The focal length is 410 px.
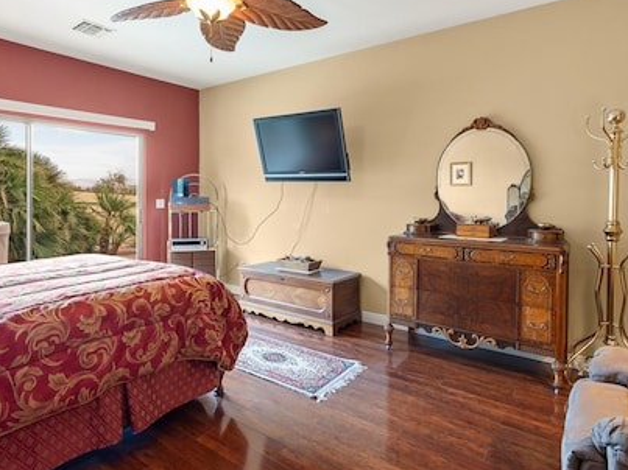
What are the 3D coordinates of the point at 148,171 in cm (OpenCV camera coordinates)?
(-198, -76, 479)

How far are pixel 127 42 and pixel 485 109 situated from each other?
10.7 feet

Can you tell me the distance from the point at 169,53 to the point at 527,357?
420 centimetres

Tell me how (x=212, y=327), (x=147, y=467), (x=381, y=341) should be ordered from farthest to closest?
1. (x=381, y=341)
2. (x=212, y=327)
3. (x=147, y=467)

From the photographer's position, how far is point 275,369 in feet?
9.96

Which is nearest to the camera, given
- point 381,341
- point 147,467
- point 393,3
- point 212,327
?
point 147,467

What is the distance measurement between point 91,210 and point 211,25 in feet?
9.43

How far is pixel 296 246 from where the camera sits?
4.60m

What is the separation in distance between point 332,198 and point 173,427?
2.64 m

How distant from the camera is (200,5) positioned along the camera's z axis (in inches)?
84.7

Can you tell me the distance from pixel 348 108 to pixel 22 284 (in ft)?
10.2

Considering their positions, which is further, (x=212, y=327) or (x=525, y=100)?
(x=525, y=100)

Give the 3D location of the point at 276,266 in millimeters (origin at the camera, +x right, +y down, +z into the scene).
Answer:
(-399, 320, 4309)

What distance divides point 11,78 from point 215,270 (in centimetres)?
277

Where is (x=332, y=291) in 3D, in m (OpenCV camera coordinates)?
(0.16, 0.50, 3.74)

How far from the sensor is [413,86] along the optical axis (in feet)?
12.2

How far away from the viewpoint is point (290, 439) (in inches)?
87.3

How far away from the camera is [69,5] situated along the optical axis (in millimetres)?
2897

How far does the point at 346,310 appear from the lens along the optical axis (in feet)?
13.0

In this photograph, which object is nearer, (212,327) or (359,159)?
(212,327)

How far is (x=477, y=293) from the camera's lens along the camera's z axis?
3.09 metres

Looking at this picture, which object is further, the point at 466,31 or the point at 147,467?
the point at 466,31

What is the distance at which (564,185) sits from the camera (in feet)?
10.3
